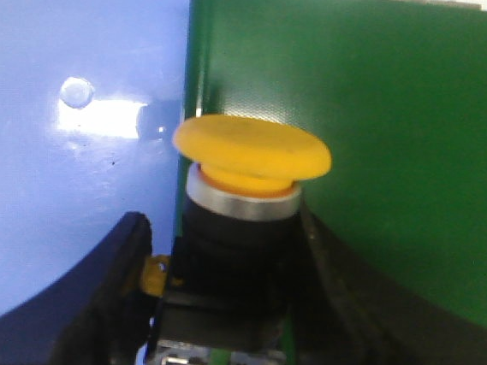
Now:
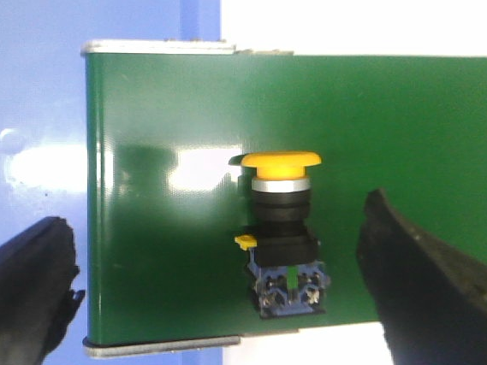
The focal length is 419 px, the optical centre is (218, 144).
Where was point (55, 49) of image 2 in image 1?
out of view
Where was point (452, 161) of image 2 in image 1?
out of view
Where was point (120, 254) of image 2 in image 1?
hidden
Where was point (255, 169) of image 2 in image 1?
moved
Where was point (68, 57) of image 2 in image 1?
out of view
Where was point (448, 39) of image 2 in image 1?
out of view
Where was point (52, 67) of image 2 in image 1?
[132, 2]
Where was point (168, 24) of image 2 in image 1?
out of view
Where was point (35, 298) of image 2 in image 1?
on the gripper
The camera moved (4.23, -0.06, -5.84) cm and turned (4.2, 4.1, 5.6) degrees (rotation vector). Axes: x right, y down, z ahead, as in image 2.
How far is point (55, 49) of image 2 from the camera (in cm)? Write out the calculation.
Same point in image 1: out of view, so can't triangulate
Depth by eye ≈ 27.2 cm
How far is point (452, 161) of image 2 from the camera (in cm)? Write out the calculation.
Same point in image 1: out of view, so can't triangulate
Depth by eye ≈ 24.2 cm
